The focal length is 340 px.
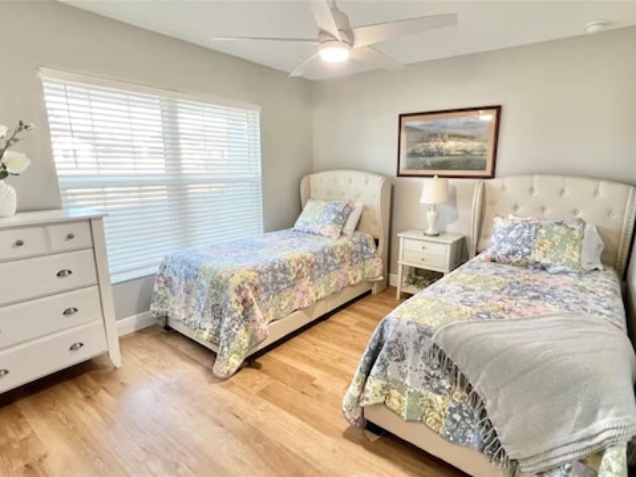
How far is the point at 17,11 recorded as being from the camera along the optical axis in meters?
2.17

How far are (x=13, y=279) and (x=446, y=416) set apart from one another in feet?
7.47

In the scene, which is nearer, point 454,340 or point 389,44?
point 454,340

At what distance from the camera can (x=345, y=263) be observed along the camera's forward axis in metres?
3.13

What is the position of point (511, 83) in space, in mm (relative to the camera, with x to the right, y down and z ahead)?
(1678, -1338, 2796)

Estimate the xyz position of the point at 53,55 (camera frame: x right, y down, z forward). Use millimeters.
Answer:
(-1708, -1195, 2325)

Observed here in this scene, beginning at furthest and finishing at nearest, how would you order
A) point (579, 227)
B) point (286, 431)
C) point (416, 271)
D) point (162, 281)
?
point (416, 271) > point (162, 281) > point (579, 227) > point (286, 431)

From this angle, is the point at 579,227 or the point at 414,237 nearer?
the point at 579,227

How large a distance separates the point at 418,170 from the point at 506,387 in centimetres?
256

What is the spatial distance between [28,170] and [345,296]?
254 cm

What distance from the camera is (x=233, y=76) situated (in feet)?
10.9

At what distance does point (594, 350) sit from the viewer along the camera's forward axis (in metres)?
1.23

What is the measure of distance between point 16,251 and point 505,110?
3.59 metres

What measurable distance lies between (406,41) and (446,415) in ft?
8.90

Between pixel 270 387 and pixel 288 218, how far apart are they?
2306mm

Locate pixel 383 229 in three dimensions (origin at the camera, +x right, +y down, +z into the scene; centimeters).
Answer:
(71, -10, 355)

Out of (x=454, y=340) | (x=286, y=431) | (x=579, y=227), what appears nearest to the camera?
(x=454, y=340)

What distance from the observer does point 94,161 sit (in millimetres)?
2611

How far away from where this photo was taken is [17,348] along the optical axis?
6.41ft

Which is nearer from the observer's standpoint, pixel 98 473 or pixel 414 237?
pixel 98 473

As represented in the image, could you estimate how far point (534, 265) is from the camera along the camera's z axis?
229 cm

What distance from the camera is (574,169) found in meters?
2.61

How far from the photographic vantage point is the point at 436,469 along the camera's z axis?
4.97ft
